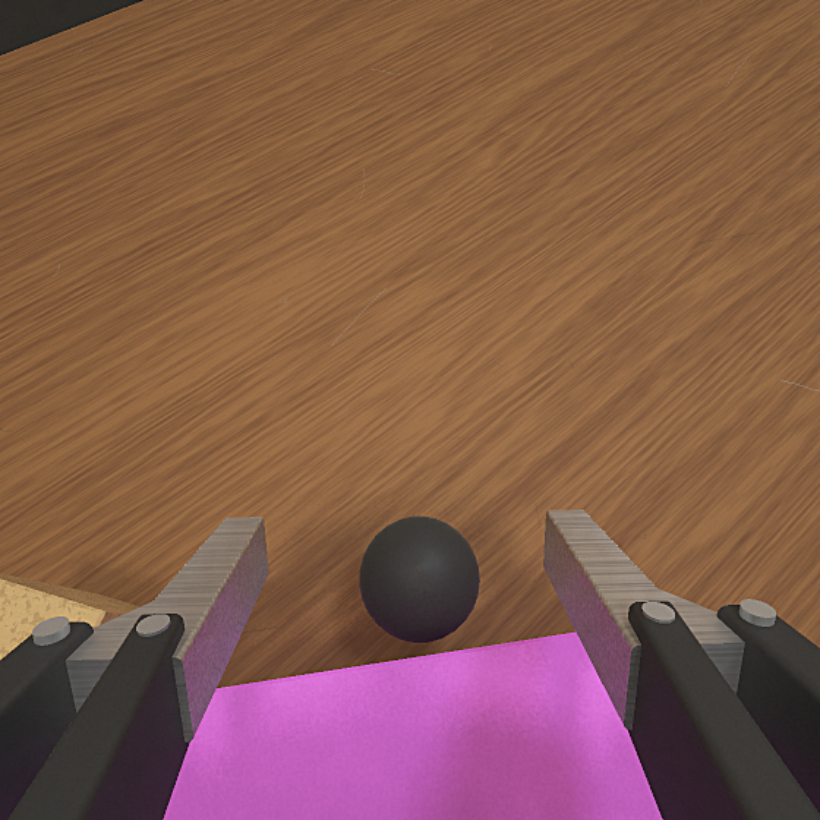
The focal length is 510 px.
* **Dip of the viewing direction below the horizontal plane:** 64°
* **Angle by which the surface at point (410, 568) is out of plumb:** 82°
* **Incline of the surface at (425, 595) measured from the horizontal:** 23°
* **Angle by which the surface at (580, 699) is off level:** 0°
